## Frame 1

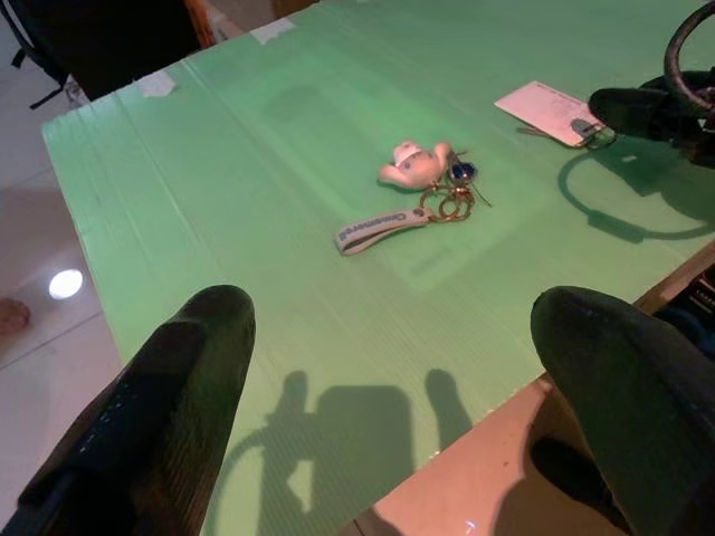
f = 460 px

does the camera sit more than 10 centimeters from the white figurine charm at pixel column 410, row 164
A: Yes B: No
A
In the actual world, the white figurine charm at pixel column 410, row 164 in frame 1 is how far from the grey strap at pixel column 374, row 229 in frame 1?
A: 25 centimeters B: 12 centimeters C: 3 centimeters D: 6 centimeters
D
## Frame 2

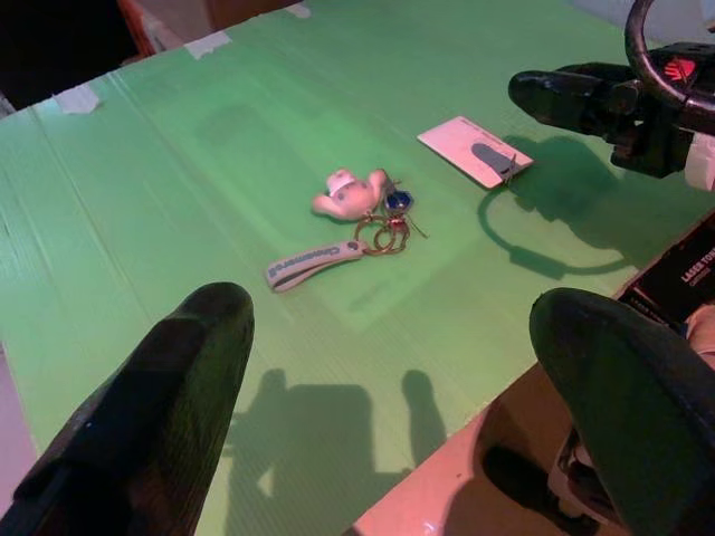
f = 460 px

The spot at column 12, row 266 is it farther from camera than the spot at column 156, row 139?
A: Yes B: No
B
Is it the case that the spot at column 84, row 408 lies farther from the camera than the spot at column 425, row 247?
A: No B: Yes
A
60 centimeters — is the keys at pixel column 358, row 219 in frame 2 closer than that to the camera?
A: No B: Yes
B
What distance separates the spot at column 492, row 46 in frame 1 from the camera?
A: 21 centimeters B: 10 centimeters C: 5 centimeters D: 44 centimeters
D
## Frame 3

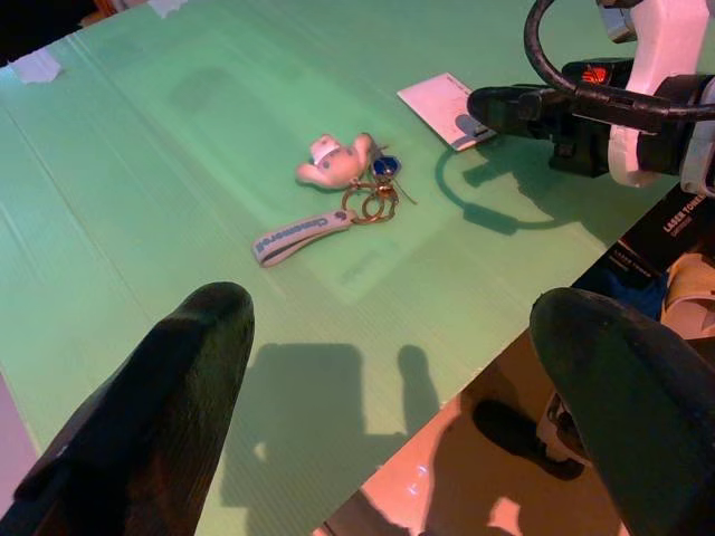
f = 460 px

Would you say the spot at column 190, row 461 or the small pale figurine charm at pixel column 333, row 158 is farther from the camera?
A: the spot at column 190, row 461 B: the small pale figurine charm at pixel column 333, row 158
B
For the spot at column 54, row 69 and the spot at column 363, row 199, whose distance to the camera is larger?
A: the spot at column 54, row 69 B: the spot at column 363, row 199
A
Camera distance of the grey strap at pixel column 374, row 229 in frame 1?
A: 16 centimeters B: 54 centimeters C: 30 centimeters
C
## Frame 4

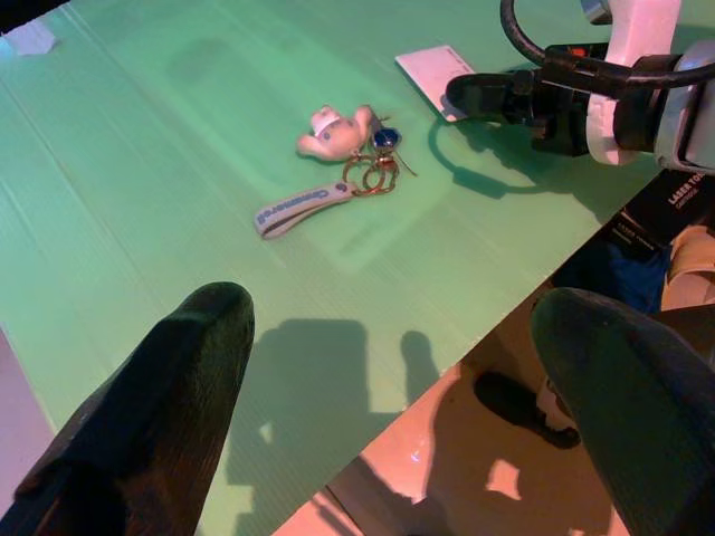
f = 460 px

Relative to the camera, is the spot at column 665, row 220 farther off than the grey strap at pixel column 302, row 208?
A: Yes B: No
A
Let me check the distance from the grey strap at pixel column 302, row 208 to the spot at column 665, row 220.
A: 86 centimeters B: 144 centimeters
A
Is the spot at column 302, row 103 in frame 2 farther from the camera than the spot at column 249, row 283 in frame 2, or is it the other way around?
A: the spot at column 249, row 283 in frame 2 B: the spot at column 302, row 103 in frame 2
B
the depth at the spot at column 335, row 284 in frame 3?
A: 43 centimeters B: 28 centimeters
B
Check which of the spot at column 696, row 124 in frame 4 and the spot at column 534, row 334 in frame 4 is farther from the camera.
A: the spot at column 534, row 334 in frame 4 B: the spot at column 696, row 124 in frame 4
B
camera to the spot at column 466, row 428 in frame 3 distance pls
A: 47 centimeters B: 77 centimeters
B
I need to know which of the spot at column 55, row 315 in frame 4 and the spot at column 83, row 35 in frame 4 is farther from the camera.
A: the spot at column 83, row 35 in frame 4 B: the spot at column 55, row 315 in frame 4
A
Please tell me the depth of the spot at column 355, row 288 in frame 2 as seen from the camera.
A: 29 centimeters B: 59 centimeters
A
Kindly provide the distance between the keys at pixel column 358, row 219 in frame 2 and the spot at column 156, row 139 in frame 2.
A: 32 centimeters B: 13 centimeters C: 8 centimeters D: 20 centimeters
D
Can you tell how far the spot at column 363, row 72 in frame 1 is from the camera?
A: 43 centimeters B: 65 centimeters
A
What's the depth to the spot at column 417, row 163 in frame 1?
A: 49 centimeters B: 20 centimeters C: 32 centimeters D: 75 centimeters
C
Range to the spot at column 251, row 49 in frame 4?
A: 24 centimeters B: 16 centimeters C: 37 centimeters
C
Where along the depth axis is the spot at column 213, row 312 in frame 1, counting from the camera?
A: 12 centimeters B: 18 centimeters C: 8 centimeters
C
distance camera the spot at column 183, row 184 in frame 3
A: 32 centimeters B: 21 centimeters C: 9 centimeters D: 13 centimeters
A
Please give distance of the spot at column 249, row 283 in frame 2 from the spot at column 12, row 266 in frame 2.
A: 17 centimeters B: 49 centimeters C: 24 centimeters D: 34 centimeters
A
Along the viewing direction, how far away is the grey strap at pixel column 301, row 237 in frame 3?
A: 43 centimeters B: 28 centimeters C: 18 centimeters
B
